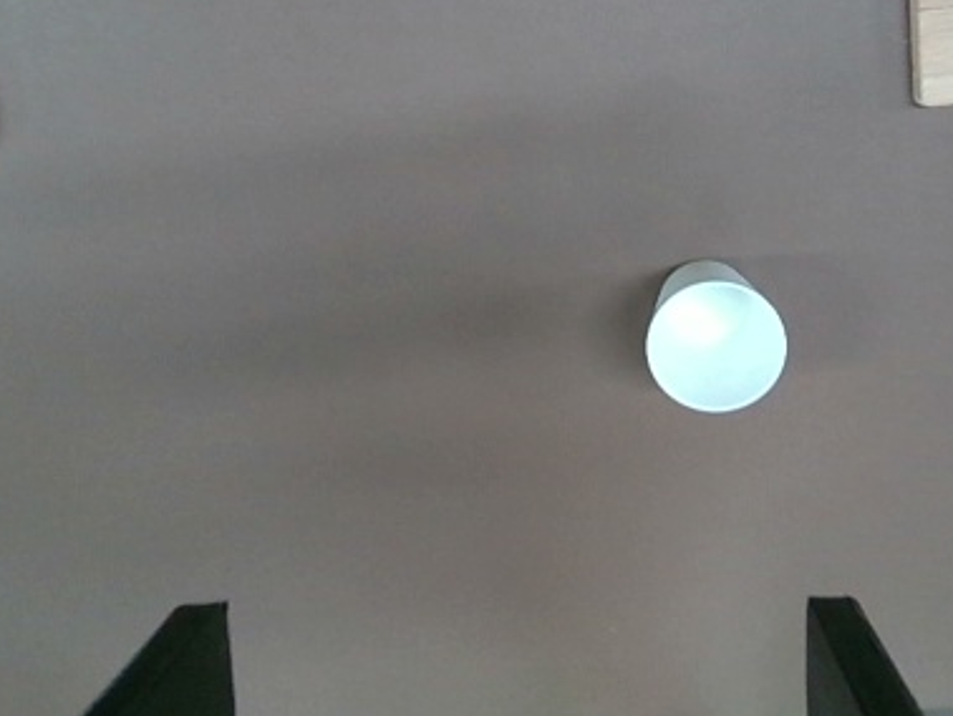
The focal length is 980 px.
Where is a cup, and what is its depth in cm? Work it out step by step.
Location: (714, 344)
Opposite edges: (663, 388), (759, 292)
Span in pixels = sqrt((759 - 663)**2 + (388 - 292)**2) = 136 px
Physical span ~ 7.5 cm
Depth = focal length * physical span / span in pixels = 980 * 7.5 / 136 = 54.0 cm
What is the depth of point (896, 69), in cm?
57.3
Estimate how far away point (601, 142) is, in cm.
59.2
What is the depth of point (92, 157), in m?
0.607
